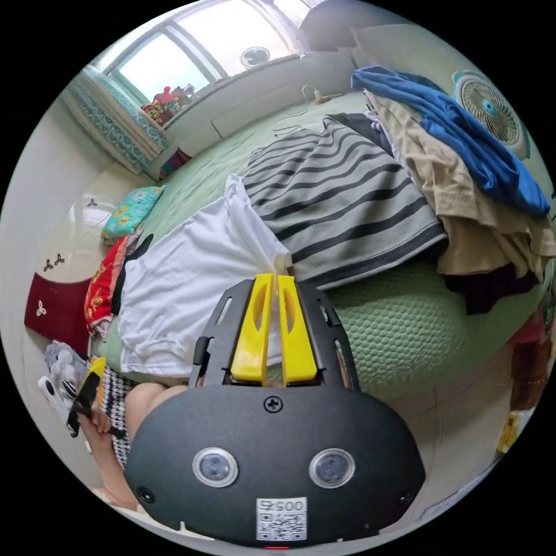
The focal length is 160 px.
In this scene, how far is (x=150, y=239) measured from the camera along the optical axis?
0.474 m

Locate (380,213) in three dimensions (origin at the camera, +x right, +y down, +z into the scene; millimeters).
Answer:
(92, -61, 124)

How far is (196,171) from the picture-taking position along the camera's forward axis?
618mm

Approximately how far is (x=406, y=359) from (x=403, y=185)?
6.33 inches

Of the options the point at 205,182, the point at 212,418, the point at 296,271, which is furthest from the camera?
the point at 205,182

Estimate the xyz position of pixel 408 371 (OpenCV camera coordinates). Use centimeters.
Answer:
(11.3, 7.9, 10.2)

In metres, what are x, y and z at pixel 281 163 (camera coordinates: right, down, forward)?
(0.003, -0.194, 0.227)

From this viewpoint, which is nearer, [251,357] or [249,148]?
[251,357]

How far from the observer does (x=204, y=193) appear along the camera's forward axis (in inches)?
15.92

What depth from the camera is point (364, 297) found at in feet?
0.430

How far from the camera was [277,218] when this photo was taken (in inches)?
6.99

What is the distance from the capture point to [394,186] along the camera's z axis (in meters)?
0.121

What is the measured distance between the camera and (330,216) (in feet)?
0.490

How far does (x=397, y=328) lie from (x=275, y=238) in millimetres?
141

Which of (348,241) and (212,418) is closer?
(212,418)

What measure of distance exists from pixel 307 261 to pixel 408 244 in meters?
0.091

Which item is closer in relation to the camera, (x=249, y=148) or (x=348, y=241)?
(x=348, y=241)

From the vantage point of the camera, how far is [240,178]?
25.1cm

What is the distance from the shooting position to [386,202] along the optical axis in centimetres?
12.3

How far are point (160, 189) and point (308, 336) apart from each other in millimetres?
1260

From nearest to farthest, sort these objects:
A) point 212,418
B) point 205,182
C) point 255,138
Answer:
1. point 212,418
2. point 205,182
3. point 255,138

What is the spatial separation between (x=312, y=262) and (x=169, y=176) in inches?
60.03

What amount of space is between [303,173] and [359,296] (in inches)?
6.46
